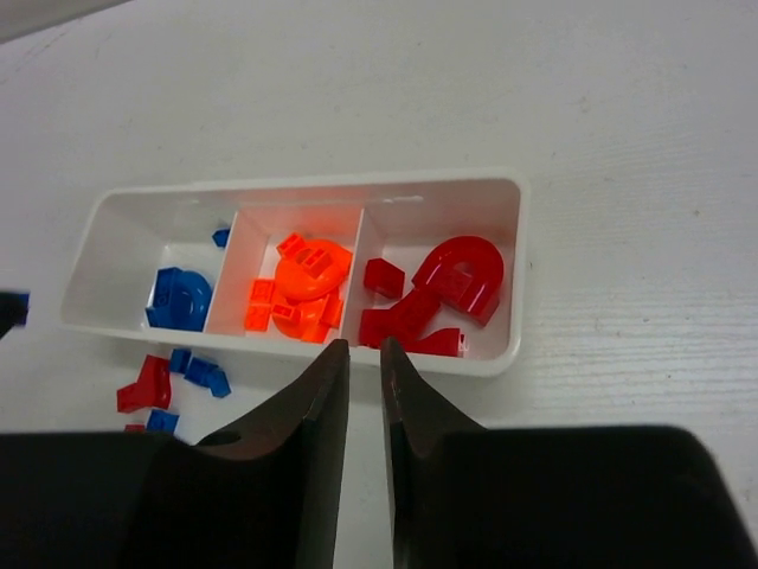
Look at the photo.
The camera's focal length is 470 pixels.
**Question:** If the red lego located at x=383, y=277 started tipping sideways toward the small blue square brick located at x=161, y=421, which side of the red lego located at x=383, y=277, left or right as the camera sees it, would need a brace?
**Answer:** left

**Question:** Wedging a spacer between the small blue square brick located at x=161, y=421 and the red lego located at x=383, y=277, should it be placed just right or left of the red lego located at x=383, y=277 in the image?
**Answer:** left

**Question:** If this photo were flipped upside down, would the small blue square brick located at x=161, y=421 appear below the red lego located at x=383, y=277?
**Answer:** no

